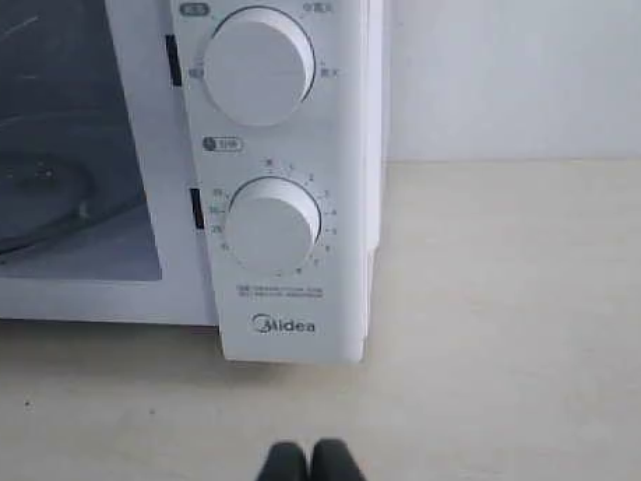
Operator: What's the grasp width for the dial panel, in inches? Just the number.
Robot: 1.7
